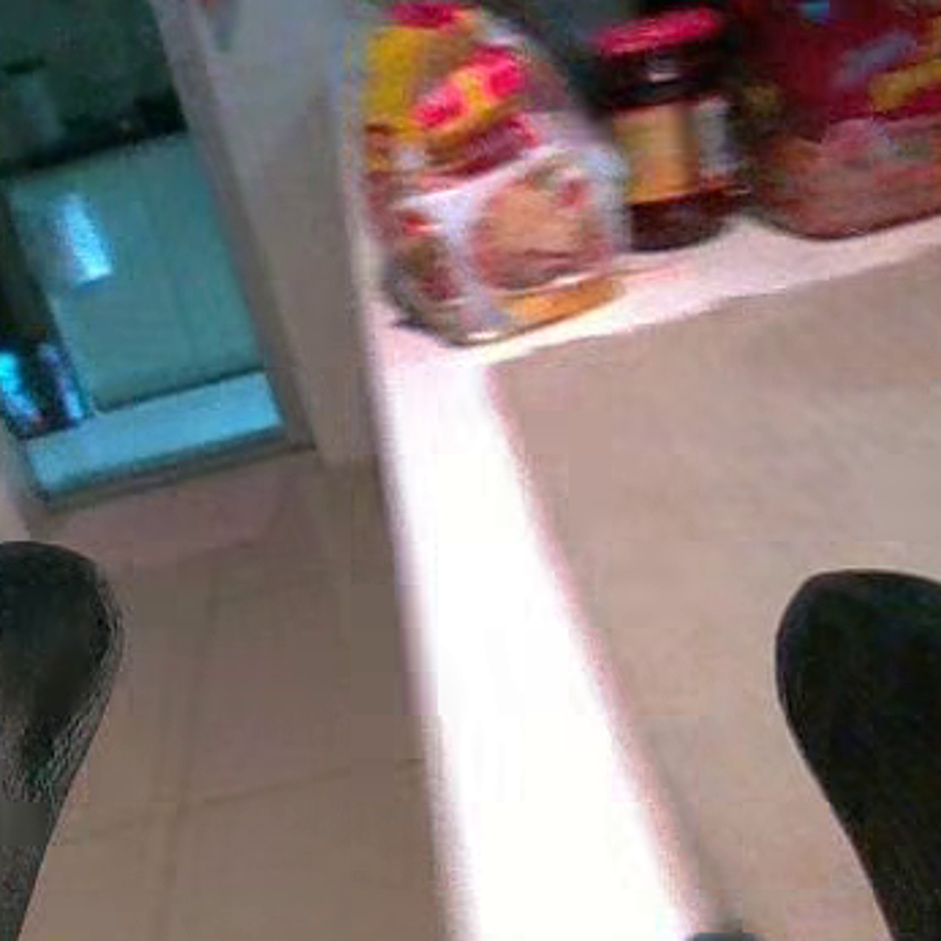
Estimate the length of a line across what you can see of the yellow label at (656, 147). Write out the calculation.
Real size ≈ 4.4 cm
Edge pixels: (649, 109), (666, 200)
Size in the image = √((666 - 649)² + (200 - 109)²) = 93 px
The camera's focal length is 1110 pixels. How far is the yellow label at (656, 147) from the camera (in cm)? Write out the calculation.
Depth = focal length × real size / size in the image = 1110 × 4.4 / 93 = 52.5 cm
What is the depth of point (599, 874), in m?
0.222
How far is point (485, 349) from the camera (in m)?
0.499
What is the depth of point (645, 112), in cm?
53.2
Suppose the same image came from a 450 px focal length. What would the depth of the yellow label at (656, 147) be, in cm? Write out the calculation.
Depth = focal length × real size / size in the image = 450 × 4.4 / 93 = 21.3 cm
